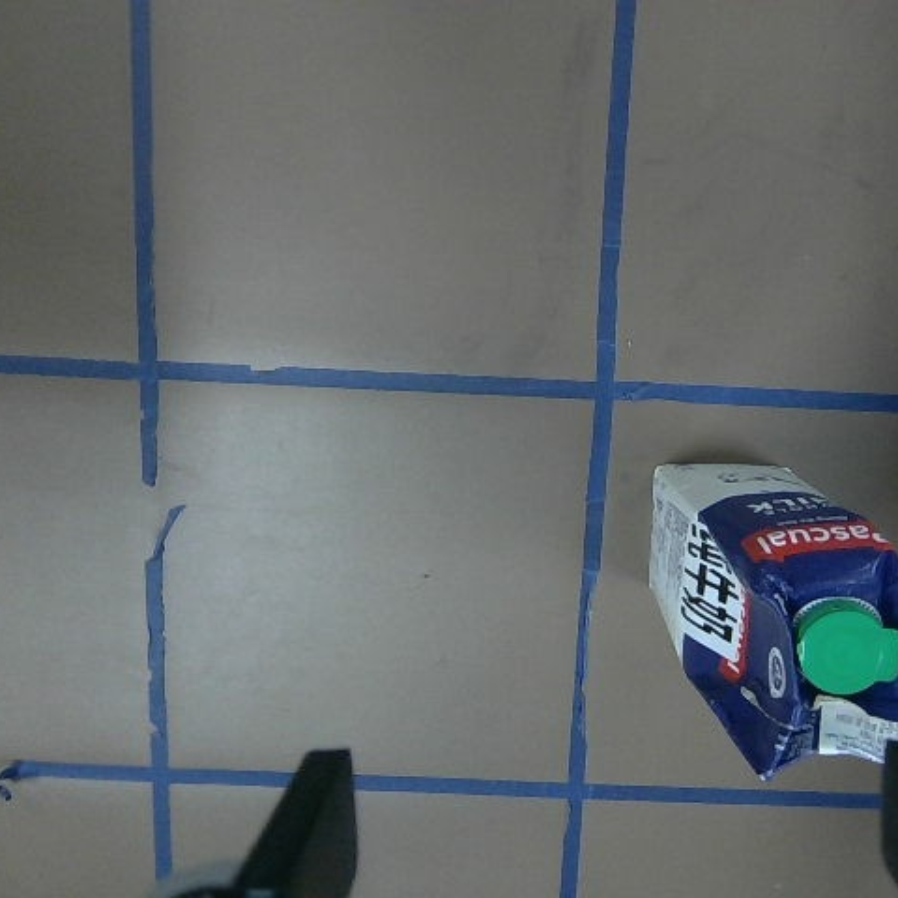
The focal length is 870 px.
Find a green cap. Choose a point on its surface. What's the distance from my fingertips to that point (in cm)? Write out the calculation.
Where the fingertips would meet: pixel (612, 762), depth: about 16.0 cm
Green cap: pixel (850, 653), depth: about 29.8 cm
Forward = object depth - fingertip depth = 29.8 - 16.0 = 13.8 cm
Right of the fingertips: about 9.2 cm
Down from the fingertips: about 1.2 cm
Total distance = sqrt(forward^2 + right^2 + down^2) = sqrt(13.8^2 + 9.2^2 + 1.2^2) = 16.6 cm
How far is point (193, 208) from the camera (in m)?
0.452
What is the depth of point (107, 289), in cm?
45.9
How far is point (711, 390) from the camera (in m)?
0.474
